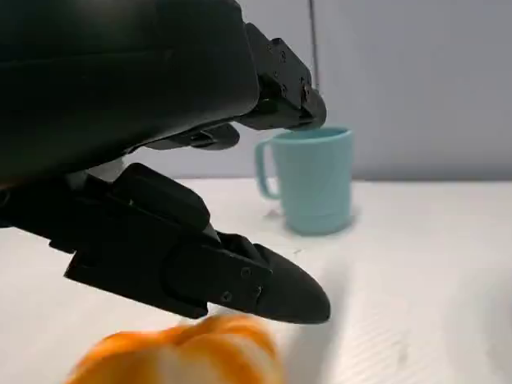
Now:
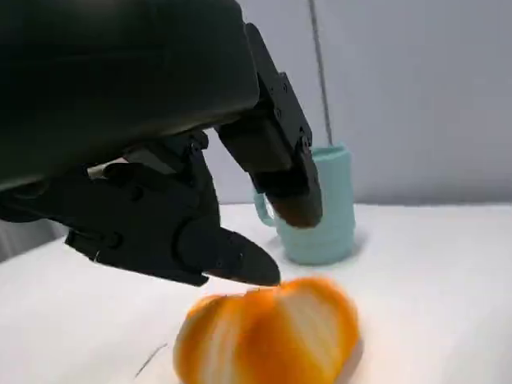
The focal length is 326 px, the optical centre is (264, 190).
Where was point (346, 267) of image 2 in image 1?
[341, 237]
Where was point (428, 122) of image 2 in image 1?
[410, 108]
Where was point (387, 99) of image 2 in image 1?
[375, 84]
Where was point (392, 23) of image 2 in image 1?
[385, 11]
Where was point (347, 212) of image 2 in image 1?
[344, 188]
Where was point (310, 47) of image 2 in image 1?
[305, 27]
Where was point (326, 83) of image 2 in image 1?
[319, 64]
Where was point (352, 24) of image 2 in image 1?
[348, 8]
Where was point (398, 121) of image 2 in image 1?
[383, 104]
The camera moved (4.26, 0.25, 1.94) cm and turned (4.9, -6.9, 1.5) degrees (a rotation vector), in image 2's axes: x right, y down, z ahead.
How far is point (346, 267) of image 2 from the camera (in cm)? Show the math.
Same point in image 1: (341, 237)
Lens distortion: small
Without the rotation = (341, 237) rotated by (-4.9, 6.9, -1.5) degrees = (387, 266)
Shift in x = 387 - 346 = 41 px
Pixels from centre = 387 - 264 = 123 px
Depth = (focal length · move right - pixels from centre · move ahead) / shift = (326 · 4.26 - 123 · 1.94) / 41 = (1388.76 - 238.62) / 41 = 1150.14 / 41 = 28.1 cm
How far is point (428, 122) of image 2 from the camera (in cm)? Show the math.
Same point in image 1: (410, 108)
Lens distortion: small
Without the rotation = (410, 108) rotated by (-4.9, 6.9, -1.5) degrees = (455, 128)
Shift in x = 455 - 428 = 27 px
Pixels from centre = 455 - 264 = 191 px
Depth = (focal length · move right - pixels from centre · move ahead) / shift = (326 · 4.26 - 191 · 1.94) / 27 = (1388.76 - 370.54) / 27 = 1018.22 / 27 = 37.7 cm
